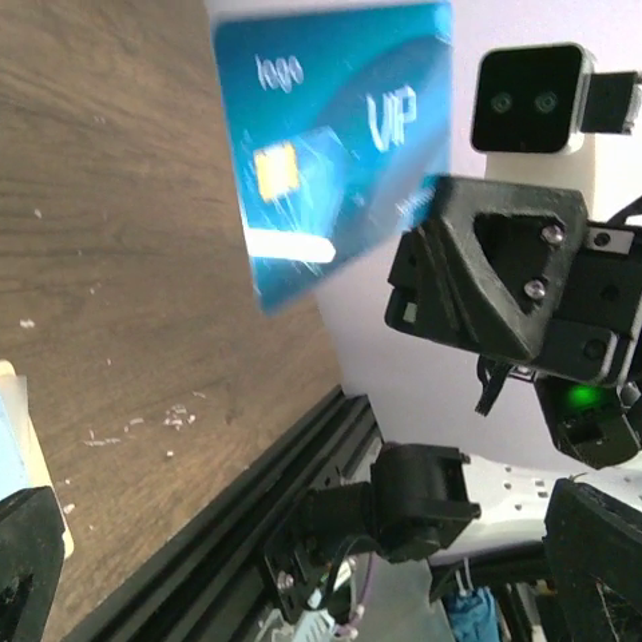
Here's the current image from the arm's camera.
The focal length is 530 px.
Prompt: In the wrist camera image, does the gripper need to move up or down to point straight at the blue credit card?
Response: up

Prompt: depth from camera for the blue credit card
Measure in metres.
Response: 0.107m

Prompt: The blue credit card, left or right of the fingertips, and how much (metres)?
Response: right: 0.007m

